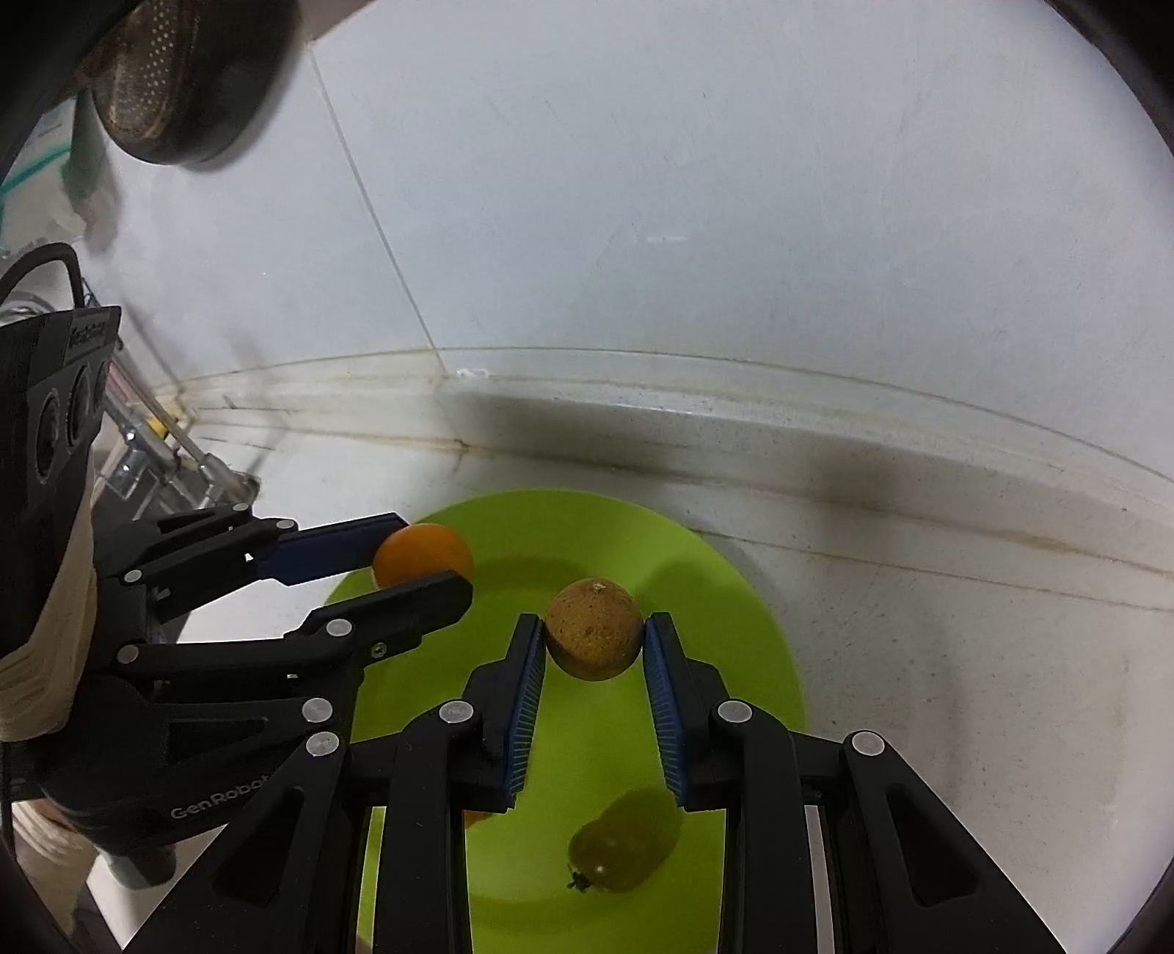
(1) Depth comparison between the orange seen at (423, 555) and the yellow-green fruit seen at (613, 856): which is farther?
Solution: orange
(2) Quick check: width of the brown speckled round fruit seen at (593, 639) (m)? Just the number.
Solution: 0.024
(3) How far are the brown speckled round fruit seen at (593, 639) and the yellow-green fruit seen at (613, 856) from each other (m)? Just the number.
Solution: 0.074
